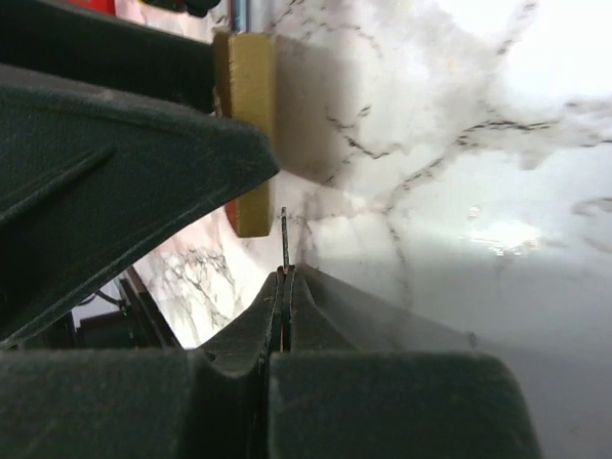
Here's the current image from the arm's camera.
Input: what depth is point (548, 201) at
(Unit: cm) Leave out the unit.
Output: 7.4
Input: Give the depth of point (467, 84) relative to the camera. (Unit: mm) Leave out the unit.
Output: 84
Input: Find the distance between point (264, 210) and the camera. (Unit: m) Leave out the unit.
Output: 0.105
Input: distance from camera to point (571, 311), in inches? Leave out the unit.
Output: 2.9
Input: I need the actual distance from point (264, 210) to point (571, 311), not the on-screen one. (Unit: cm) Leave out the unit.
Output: 7.0
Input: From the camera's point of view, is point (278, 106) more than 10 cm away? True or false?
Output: True
